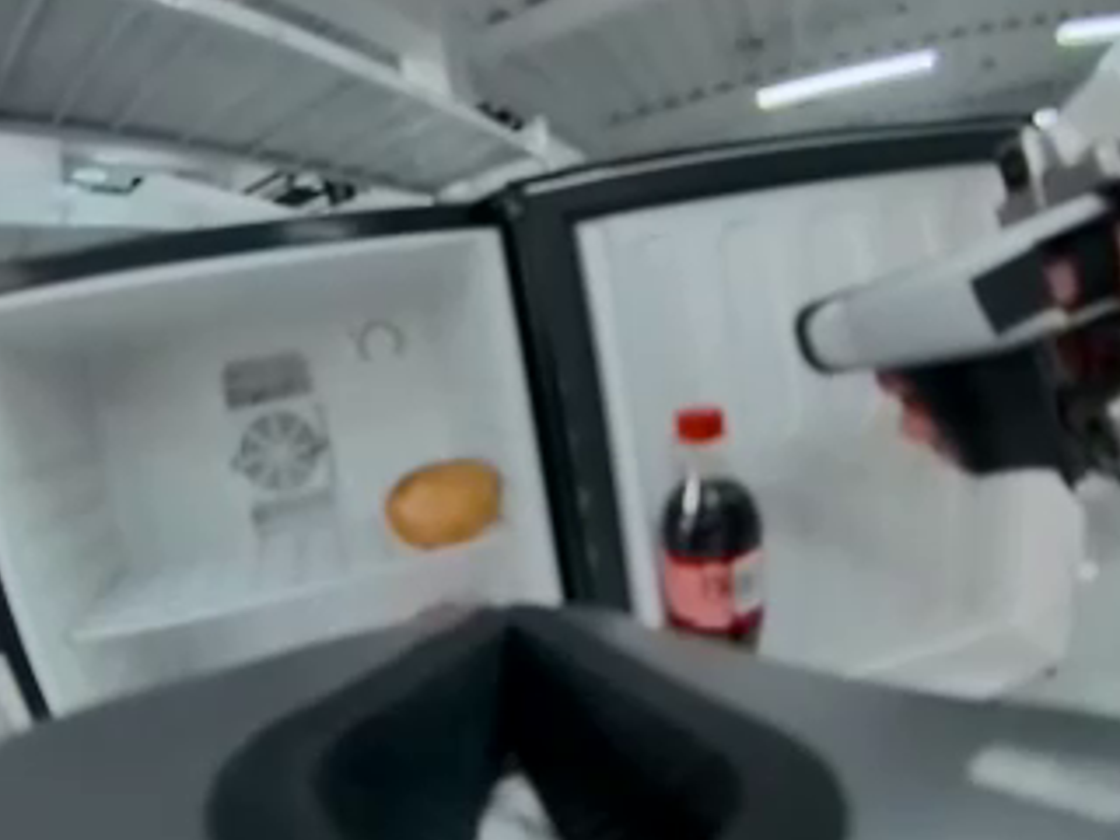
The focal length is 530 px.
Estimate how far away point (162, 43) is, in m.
0.839
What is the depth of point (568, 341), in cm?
33.1
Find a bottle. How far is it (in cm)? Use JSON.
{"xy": [708, 540], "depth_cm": 27.7}
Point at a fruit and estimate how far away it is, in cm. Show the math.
Position in the image: (446, 498)
Opposite edges: (386, 504), (502, 504)
Size in pixels = 502 − 386 = 116 px
True size ≈ 8.9 cm
Distance from the camera = focal length × true size / size in pixels = 530 × 8.9 / 116 = 40.7 cm
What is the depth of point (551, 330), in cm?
33.2
